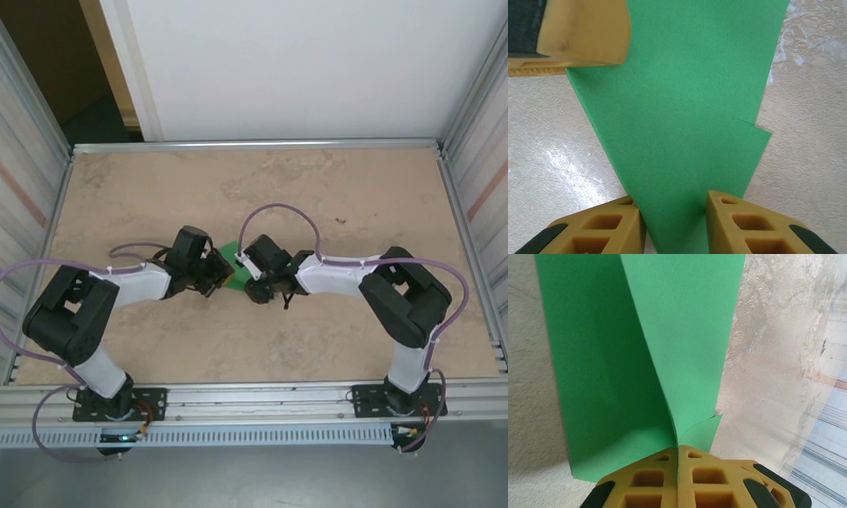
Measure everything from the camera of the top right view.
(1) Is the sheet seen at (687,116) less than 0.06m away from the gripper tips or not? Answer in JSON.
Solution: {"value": true}
